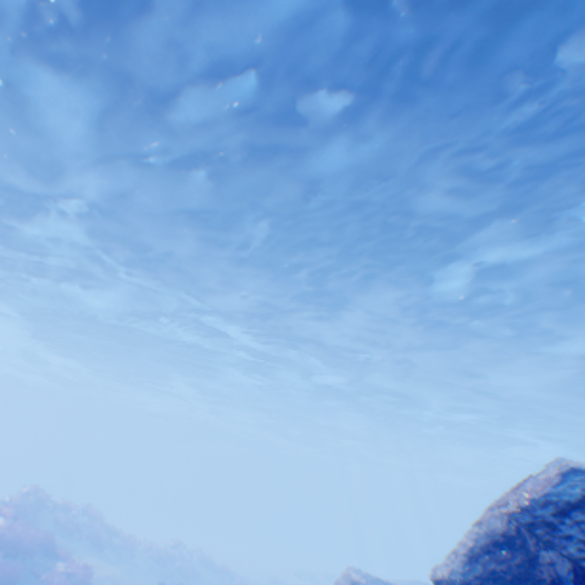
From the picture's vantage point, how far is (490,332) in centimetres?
2569

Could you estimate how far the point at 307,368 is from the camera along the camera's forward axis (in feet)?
119

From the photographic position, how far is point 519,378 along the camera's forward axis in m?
31.3

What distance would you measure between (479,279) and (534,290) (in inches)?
71.7

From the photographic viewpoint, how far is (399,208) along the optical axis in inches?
685

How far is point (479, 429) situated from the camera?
45.6m

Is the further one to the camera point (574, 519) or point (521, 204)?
point (521, 204)

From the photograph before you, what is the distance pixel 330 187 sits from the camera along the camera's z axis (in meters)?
16.8

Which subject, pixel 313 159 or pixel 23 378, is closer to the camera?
pixel 313 159

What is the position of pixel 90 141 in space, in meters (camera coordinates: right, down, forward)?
(-5.43, -3.92, 16.01)

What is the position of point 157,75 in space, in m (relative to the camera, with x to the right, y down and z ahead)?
(-2.99, -4.55, 13.31)

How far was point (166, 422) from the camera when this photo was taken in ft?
251

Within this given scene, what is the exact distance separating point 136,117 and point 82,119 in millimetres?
1483

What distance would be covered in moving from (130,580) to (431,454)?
147 ft

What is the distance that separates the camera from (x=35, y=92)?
1428cm

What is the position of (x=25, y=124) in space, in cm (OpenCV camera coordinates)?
(-704, -434, 1559)

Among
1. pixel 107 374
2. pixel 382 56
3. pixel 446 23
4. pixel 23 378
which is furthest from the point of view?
pixel 23 378

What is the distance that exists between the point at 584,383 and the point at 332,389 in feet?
49.1

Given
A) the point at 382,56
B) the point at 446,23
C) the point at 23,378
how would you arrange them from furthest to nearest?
1. the point at 23,378
2. the point at 382,56
3. the point at 446,23

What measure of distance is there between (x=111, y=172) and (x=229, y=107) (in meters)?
5.05

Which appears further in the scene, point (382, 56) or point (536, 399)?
point (536, 399)

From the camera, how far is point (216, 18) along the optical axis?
461 inches

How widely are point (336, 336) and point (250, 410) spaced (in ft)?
92.1
